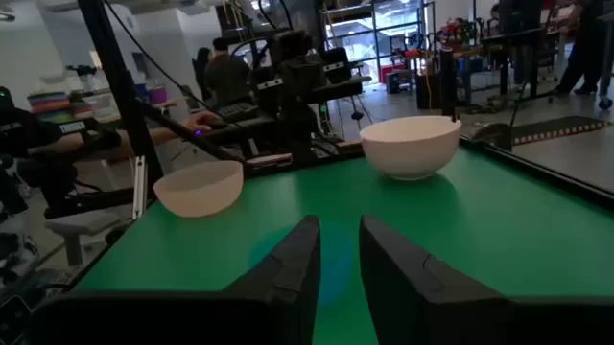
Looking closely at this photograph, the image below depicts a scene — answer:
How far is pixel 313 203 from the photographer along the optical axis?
55.6 centimetres

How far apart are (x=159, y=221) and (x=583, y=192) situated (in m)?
0.690

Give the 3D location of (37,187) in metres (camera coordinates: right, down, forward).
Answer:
(-0.651, 0.032, 0.742)

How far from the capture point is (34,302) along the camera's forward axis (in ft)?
1.322

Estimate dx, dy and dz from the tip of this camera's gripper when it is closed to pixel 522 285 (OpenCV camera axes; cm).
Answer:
(19.9, 9.0, 19.2)

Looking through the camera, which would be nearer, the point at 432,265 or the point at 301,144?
the point at 432,265

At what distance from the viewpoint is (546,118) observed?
3.236 m

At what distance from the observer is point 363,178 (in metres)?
0.621

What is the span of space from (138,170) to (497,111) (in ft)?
13.204

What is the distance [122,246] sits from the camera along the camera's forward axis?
523 mm

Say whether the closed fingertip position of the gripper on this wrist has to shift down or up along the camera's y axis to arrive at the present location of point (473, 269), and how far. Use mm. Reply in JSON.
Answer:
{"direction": "down", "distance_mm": 84}

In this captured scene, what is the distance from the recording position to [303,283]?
0.063 metres

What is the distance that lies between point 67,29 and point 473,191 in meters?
4.317

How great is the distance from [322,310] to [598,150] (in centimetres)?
312.8

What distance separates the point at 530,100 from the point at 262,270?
4.736m

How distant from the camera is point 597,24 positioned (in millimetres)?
3217

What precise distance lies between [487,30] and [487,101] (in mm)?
822

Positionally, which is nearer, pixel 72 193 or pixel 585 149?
pixel 72 193

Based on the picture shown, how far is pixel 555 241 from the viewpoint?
0.351 metres

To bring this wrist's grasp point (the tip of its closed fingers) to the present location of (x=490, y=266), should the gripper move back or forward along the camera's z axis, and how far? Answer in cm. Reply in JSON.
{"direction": "forward", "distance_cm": 22.3}

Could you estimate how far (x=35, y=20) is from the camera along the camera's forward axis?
123.39 inches

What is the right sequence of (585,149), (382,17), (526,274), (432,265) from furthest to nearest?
(382,17)
(585,149)
(526,274)
(432,265)

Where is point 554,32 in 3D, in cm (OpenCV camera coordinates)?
(277.1, -160.1, 347.1)

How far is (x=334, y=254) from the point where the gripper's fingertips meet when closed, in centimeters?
29.0

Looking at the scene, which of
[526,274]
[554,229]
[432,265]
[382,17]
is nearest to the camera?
[432,265]

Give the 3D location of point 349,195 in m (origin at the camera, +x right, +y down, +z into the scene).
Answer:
(0.075, 0.039, 0.560)
